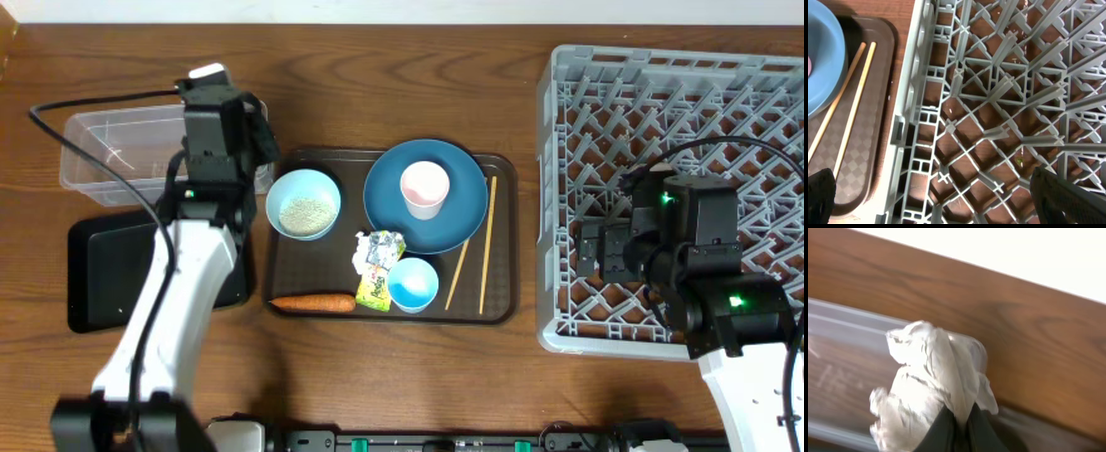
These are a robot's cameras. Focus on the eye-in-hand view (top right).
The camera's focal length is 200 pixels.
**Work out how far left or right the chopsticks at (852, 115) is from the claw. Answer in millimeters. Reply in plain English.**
The horizontal offset in the image from the tool tip to the chopsticks at (852, 115) is 116 mm to the left.

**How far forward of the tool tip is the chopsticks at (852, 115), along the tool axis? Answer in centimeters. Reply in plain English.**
The chopsticks at (852, 115) lies ahead of the gripper tips, along the gripper axis, by 20.2 cm.

